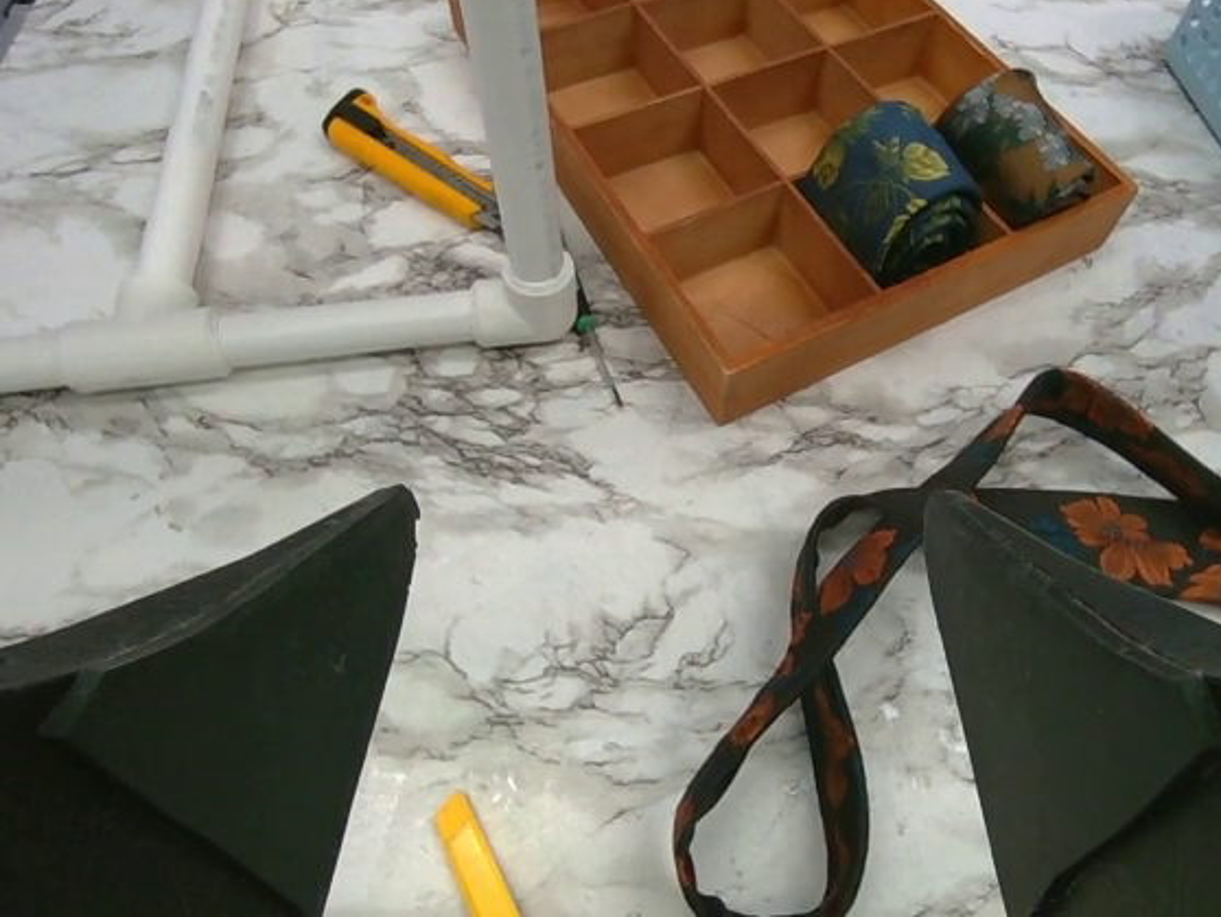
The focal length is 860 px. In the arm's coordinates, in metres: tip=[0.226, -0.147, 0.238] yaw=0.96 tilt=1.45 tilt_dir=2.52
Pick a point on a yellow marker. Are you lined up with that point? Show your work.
Yellow marker: pixel (460, 828)
Going straight down, the gripper lands at: (643, 762)
Gap right in the picture ≈ -0.067 m
Gap up in the picture ≈ -0.026 m
Picture right, in the arm's axes = (cos(yaw), sin(yaw)) = (cos(0.96), sin(0.96)) = (0.574, 0.819)
Picture up, in the arm's axes = (-sin(yaw), cos(yaw)) = (-0.819, 0.574)
Move = gap right × picture right + gap up × picture up = -0.067 × (0.574, 0.819) + (-0.026) × (-0.819, 0.574) = (-0.017, -0.070) m
Goal = tip + move = (0.226, -0.147) + (-0.017, -0.070) = (0.209, -0.217) m
Length of the move = √((-0.017)² + (-0.070)²) = 0.072 m
Lined up (within 0.02 m)? 0.072 ≥ 0.02, so no
